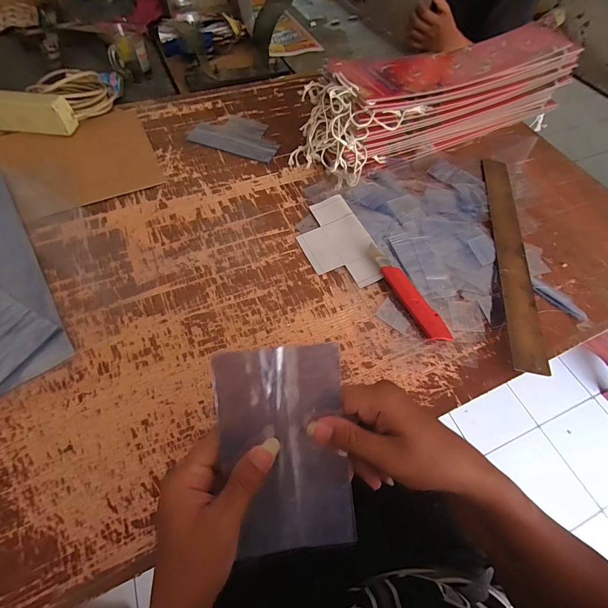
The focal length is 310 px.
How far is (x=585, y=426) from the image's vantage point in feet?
4.12

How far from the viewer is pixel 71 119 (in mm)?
567

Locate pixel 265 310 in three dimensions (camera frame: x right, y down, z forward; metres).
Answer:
(-0.053, 0.009, 0.434)

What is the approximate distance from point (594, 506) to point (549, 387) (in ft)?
1.42

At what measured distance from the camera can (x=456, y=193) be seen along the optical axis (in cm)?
54.5

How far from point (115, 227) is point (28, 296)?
149mm

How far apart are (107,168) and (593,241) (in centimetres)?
84.3

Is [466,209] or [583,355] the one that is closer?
[466,209]

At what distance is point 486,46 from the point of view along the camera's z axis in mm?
632

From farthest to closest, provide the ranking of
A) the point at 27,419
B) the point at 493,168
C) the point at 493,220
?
the point at 493,168
the point at 493,220
the point at 27,419

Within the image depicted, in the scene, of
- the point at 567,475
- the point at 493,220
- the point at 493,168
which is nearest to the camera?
the point at 493,220

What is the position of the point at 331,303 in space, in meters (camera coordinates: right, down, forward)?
(0.040, 0.000, 0.446)

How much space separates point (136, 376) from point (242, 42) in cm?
89.7

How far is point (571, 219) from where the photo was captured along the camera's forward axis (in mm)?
547

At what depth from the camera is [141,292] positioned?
17.21 inches

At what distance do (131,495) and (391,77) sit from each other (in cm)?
68.6

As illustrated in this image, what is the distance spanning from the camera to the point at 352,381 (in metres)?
0.40

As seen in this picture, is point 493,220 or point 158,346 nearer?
point 158,346

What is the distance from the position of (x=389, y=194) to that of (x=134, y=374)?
1.558 feet

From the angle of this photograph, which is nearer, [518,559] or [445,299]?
[518,559]

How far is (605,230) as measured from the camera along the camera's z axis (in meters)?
0.54

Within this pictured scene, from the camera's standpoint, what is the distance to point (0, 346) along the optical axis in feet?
1.24

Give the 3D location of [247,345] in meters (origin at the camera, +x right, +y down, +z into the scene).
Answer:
(-0.074, 0.055, 0.410)
